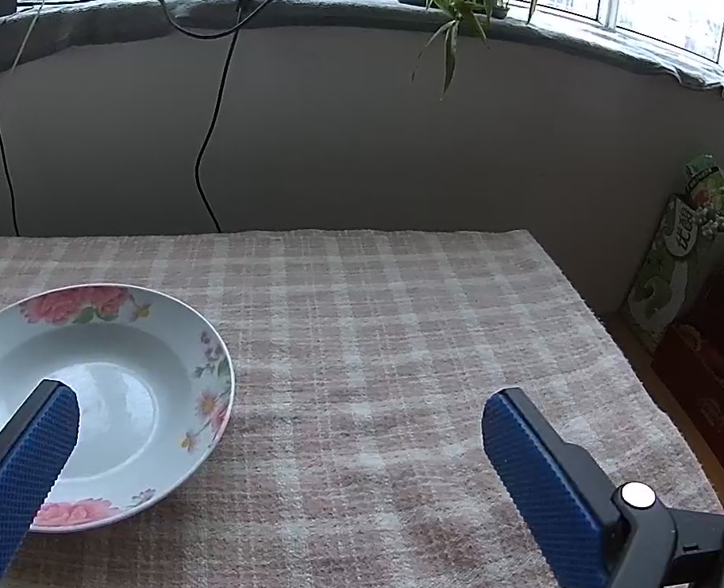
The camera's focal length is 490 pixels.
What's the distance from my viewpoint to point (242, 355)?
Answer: Estimated at 31 centimetres.
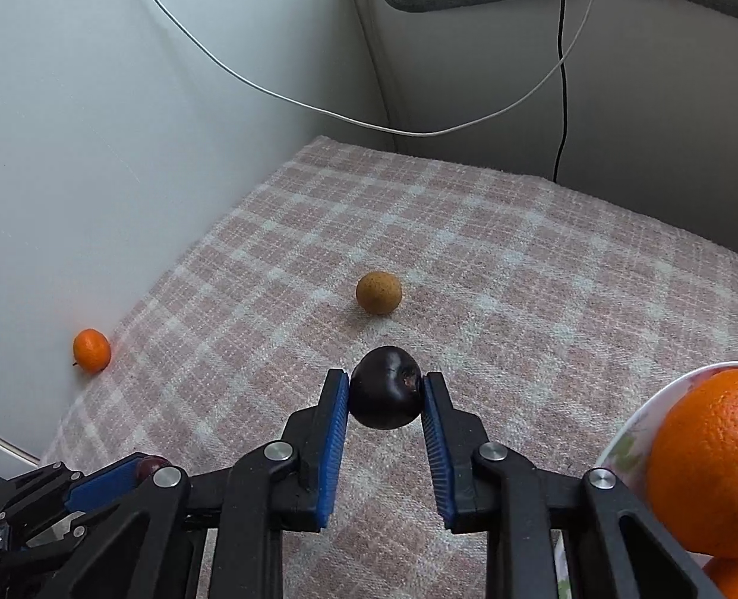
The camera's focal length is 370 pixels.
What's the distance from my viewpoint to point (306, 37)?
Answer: Estimated at 32 centimetres.
